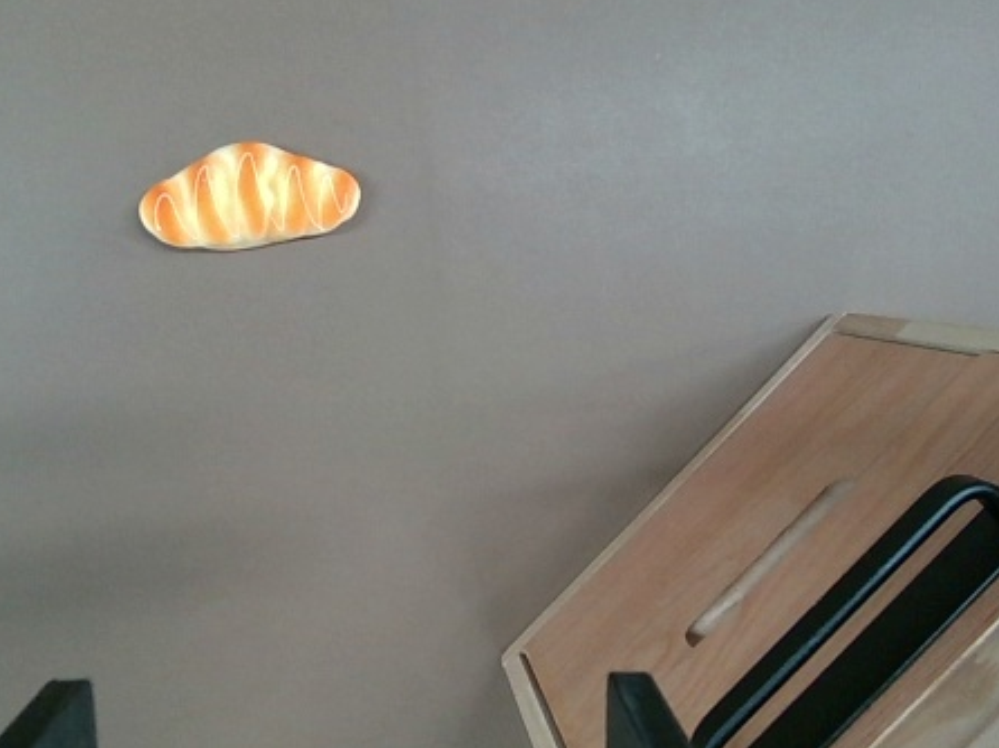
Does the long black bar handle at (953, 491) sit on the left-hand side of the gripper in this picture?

No.

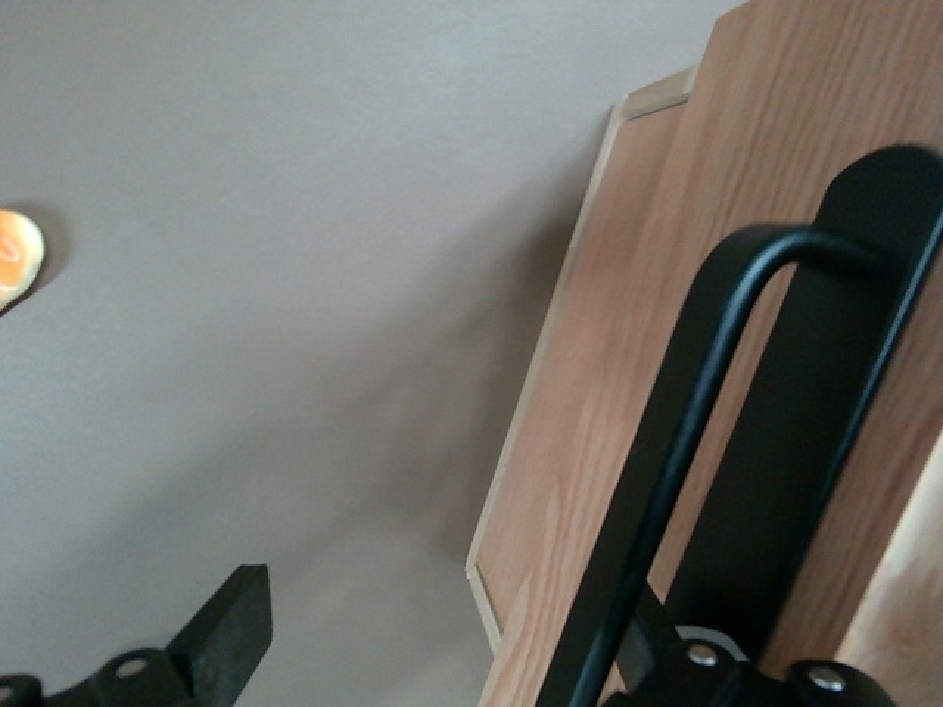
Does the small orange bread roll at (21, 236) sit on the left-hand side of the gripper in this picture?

Yes.

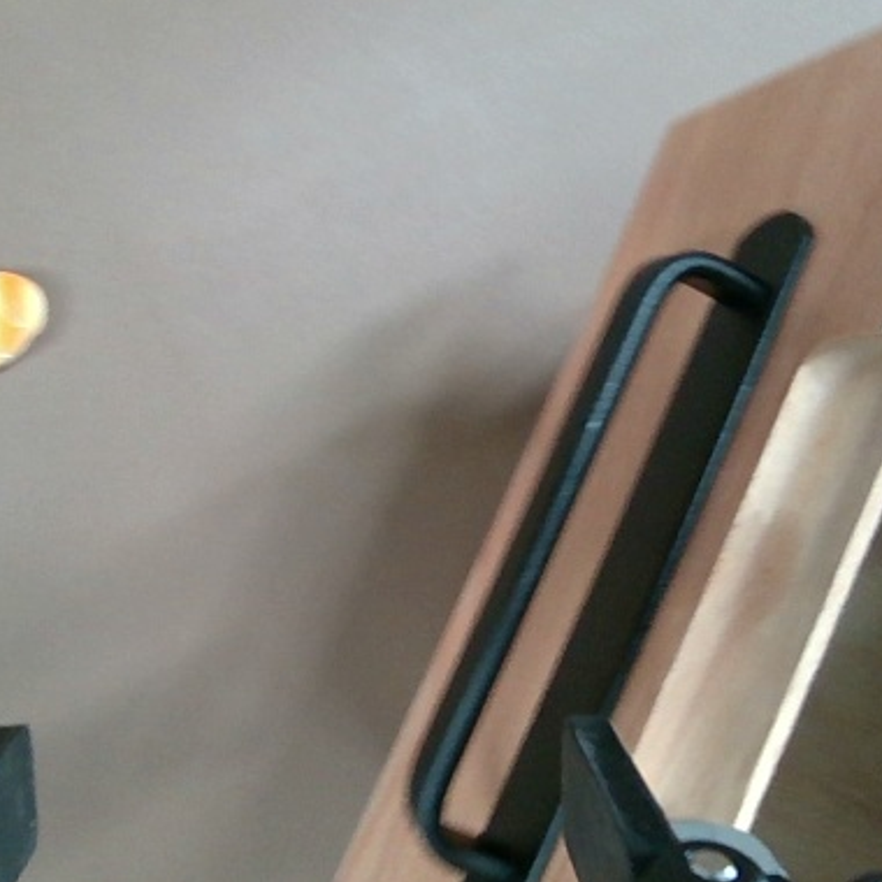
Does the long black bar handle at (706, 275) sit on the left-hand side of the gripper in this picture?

No.

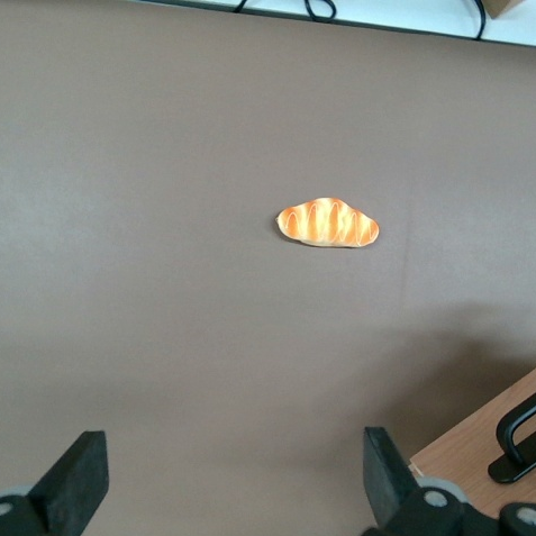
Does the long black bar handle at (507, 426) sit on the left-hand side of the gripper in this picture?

No.

